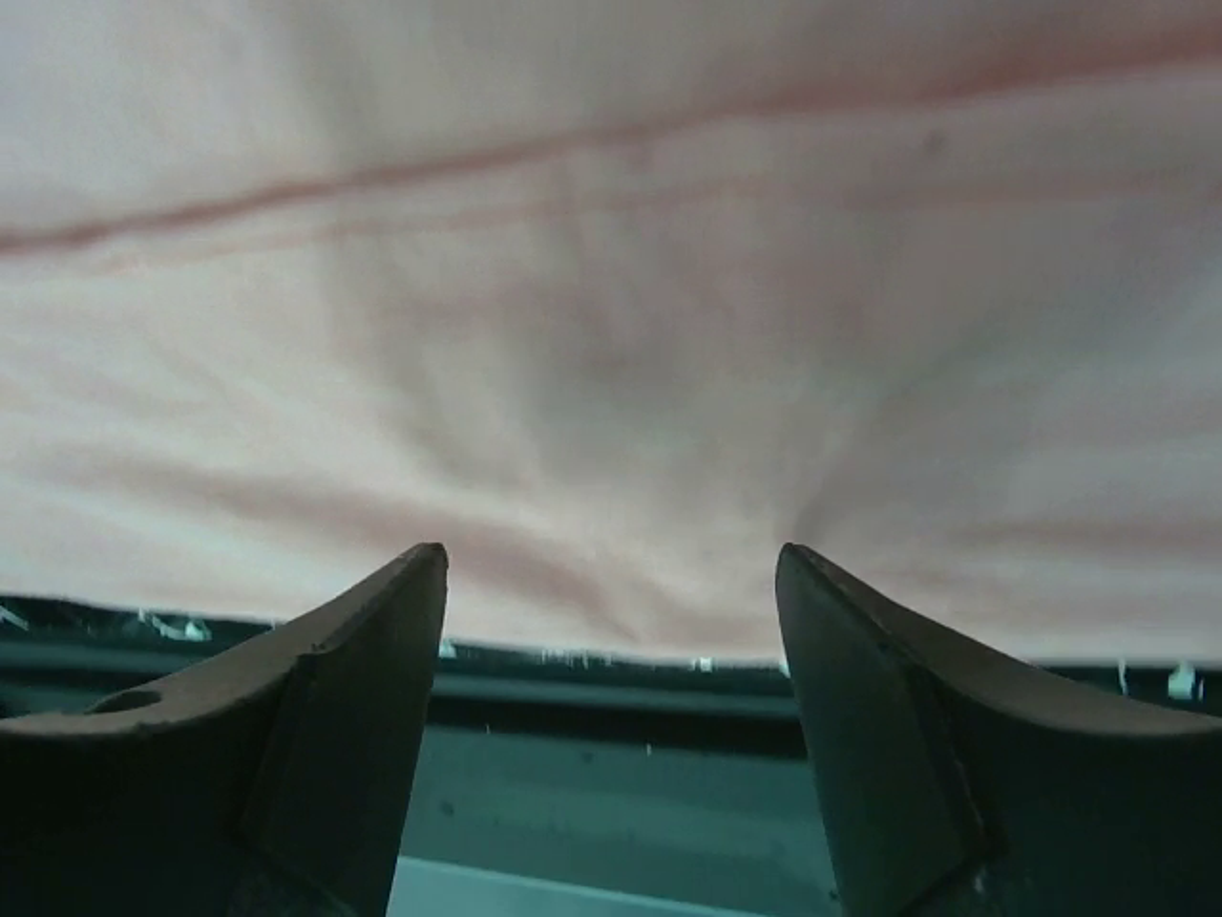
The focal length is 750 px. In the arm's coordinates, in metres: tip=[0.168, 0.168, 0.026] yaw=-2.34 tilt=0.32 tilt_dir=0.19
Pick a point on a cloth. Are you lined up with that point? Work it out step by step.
Cloth: at (604, 297)
Where the gripper would land: (636, 495)
Offset right in the image ≈ -0.006 m
Offset up in the image ≈ 0.047 m
Image right, in the arm's axes = (cos(yaw), sin(yaw)) = (cos(-2.34), sin(-2.34)) = (-0.696, -0.718)
Image up, in the arm's axes = (-sin(yaw), cos(yaw)) = (0.718, -0.696)
Move = offset right * image right + offset up * image up = -0.006 * (-0.696, -0.718) + 0.047 * (0.718, -0.696) = (0.038, -0.028) m
Goal = tip + move = (0.168, 0.168) + (0.038, -0.028) = (0.206, 0.140) m
Distance to move = sqrt(0.038^2 + (-0.028)^2) = 0.047 m
Lined up (within 0.02 m)? 0.047 >= 0.02, so no
